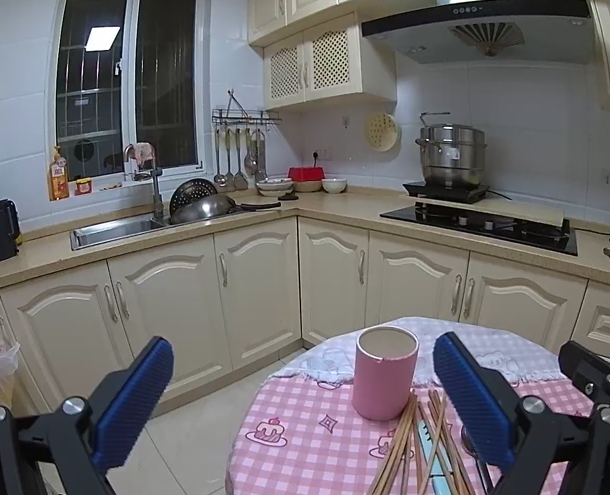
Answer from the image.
Depth-wise, of point (423, 132) and point (255, 262), the nearer is point (423, 132).
Depth-wise, point (222, 113) exceeds the pink cylindrical holder at pixel (385, 374) by 1351 mm.
Comparing the light blue utensil at pixel (442, 486) and point (366, 434), the more distant object is point (366, 434).
Seen from the camera, point (262, 242) lies at a depth of 1381 mm.
Looking through the camera, point (383, 213) is about 1277 mm away.
The range from the camera to point (529, 169) is 1141 mm.
